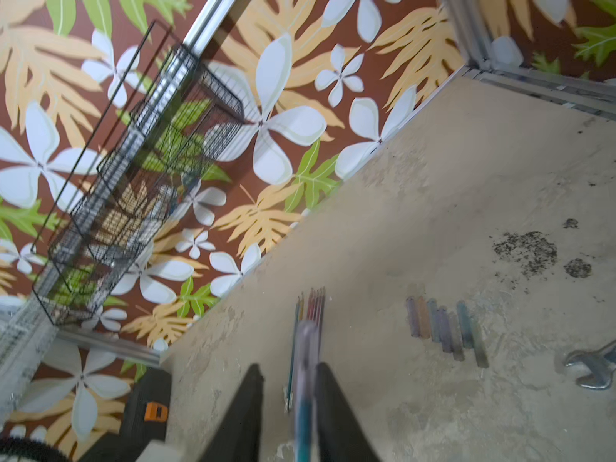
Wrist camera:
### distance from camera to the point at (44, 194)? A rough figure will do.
50cm

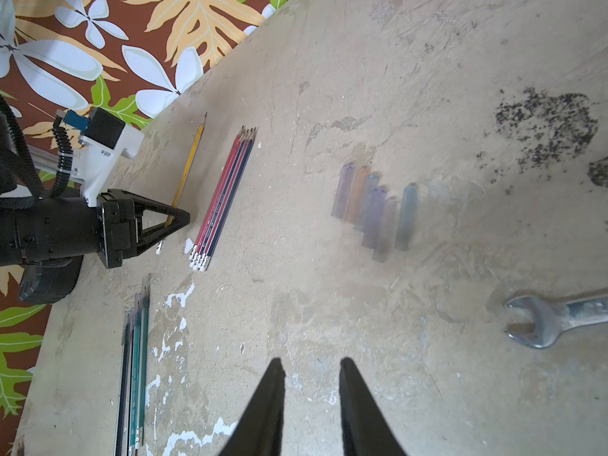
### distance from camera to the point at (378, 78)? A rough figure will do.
25cm

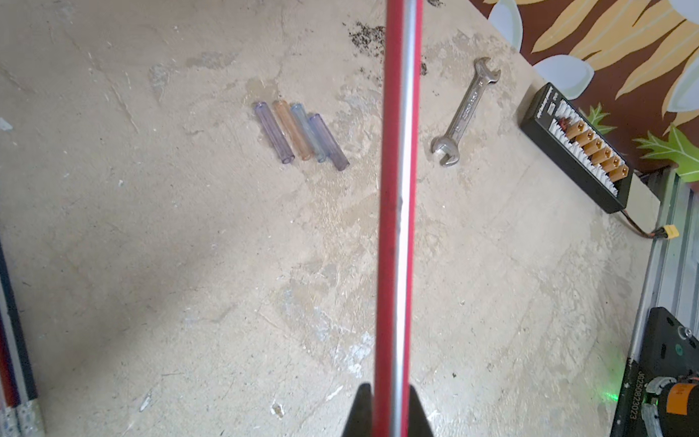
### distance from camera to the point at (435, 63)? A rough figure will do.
34cm

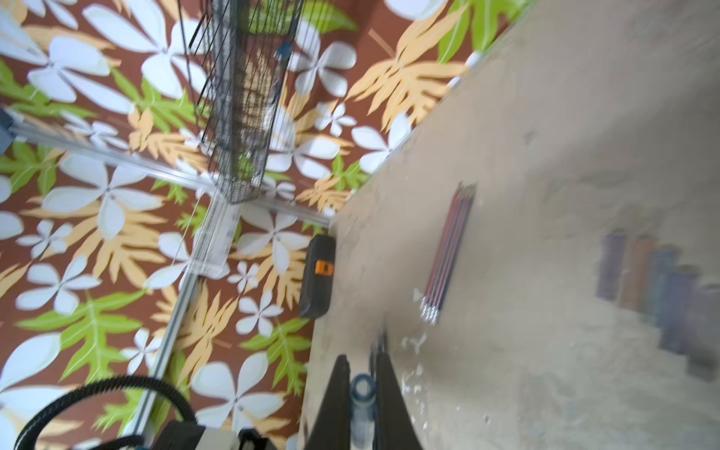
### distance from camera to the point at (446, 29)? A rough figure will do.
40cm

